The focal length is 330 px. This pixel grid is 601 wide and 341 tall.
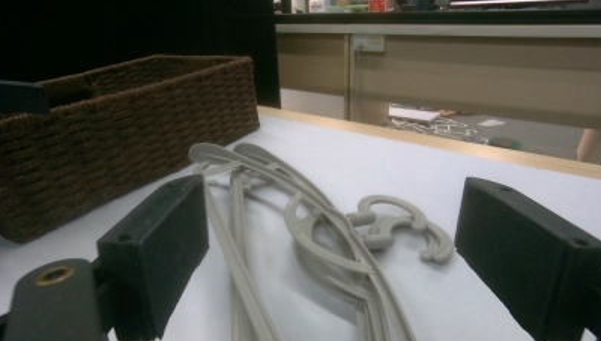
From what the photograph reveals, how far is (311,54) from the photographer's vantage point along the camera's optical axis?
75.60 inches

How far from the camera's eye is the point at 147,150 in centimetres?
41.5

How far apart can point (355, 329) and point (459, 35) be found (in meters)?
1.542

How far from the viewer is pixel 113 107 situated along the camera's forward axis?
370 mm

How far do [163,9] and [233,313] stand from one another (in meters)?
0.837

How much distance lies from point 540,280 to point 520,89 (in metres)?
1.656

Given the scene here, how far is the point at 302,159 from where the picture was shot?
46.5 centimetres

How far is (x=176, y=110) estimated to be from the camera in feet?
1.433

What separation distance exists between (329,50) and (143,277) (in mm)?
1917

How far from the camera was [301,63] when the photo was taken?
1.998 meters

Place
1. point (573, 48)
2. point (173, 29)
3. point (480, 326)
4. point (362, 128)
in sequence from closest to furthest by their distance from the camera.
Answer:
point (480, 326), point (362, 128), point (173, 29), point (573, 48)

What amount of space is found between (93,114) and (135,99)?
0.166 ft

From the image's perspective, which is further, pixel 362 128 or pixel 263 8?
pixel 263 8

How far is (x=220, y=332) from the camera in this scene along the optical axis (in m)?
0.231

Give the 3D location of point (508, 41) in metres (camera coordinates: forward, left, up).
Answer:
(1.352, -0.871, 0.541)

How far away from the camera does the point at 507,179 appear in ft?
1.277

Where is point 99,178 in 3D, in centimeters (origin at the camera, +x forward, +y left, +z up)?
(37.3, 23.0, -0.9)

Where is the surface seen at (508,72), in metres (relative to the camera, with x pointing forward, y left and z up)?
(1.405, -0.904, 0.424)

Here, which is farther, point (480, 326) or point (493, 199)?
point (480, 326)

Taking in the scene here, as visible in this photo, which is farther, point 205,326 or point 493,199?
point 205,326

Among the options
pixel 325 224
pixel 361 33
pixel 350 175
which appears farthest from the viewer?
pixel 361 33

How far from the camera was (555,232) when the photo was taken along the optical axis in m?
0.069

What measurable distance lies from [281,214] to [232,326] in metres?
0.139
